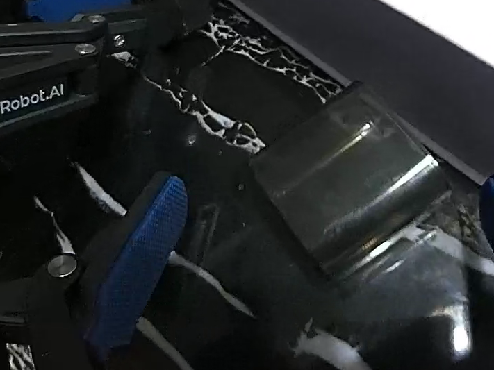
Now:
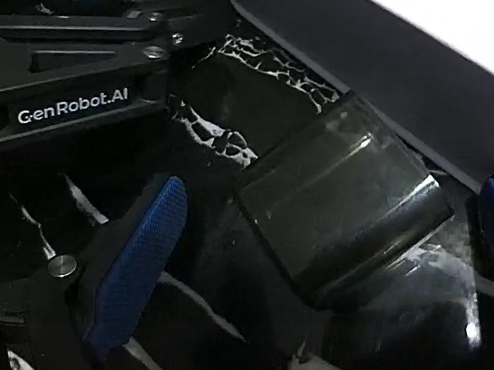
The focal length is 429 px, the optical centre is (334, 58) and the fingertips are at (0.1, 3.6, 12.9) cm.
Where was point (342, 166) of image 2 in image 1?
[346, 153]
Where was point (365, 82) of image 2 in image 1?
[366, 76]
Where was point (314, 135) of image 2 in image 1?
[319, 125]
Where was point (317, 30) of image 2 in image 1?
[324, 28]
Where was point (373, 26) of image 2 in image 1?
[376, 24]
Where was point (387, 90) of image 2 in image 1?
[387, 83]
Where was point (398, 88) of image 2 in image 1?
[397, 81]
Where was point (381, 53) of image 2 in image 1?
[384, 48]
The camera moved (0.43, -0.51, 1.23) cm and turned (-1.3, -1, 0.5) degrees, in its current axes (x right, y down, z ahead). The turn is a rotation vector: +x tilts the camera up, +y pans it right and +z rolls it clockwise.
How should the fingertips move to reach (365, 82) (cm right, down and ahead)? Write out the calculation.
Match in image 1: (366, 76)
Lens distortion: small
With the camera's turn undone = (366, 76) rotated by (1.3, 1, -0.5) degrees = (374, 66)
Disparity in y = 66 − 82 = -16 px
Pixels from centre = 66 − 58 = 8 px
Depth = (focal length × move down − pixels from centre × move ahead) ÷ disparity = (429 × (-0.51) − 8 × 1.23) ÷ (-16) = (-218.79 − 9.84) ÷ (-16) = -228.63 ÷ (-16) = 14.3 cm
Right of the camera = (x − centre x) × depth ÷ focal length = (365 − 334) × 14.3 ÷ 429 = 1.0 cm
Down from the camera = (y − centre y) × depth ÷ focal length = (82 − 58) × 14.3 ÷ 429 = 0.8 cm
Offset = (right, down, depth) − fingertips = (1.0, 0.8, 14.3) − (0.1, 3.6, 12.9) = (0.9, -2.8, 1.4) cm
Between the fingers? no
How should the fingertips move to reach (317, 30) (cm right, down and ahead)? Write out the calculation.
Match in image 1: (324, 28)
Lens distortion: small
With the camera's turn undone = (324, 28) rotated by (1.3, 1, -0.5) degrees = (331, 18)
Disparity in x = 331 − 317 = 14 px
Pixels from centre = 331 − 334 = -3 px
Depth = (focal length × move right − pixels from centre × move ahead) ÷ disparity = (429 × 0.43 − (-3) × 1.23) ÷ 14 = (184.47 − (-3.69)) ÷ 14 = 188.16 ÷ 14 = 13.4 cm
Right of the camera = (x − centre x) × depth ÷ focal length = (317 − 334) × 13.4 ÷ 429 = -0.5 cm
Down from the camera = (y − centre y) × depth ÷ focal length = (30 − 58) × 13.4 ÷ 429 = -0.9 cm
Offset = (right, down, depth) − fingertips = (-0.5, -0.9, 13.4) − (0.1, 3.6, 12.9) = (-0.6, -4.5, 0.5) cm
Between the fingers? no
